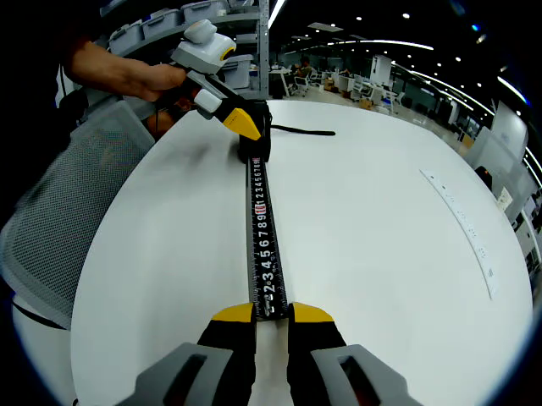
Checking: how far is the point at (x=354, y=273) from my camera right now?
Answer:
14.6 cm.
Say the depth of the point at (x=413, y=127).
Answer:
54.2 cm.
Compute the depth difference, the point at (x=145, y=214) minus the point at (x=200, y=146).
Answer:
-11.4 cm.
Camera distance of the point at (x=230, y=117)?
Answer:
19.8 cm.
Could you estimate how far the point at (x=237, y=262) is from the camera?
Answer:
15.3 cm.
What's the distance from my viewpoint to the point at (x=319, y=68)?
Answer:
388.7 cm.
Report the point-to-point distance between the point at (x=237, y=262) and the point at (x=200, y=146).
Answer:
25.1 cm.
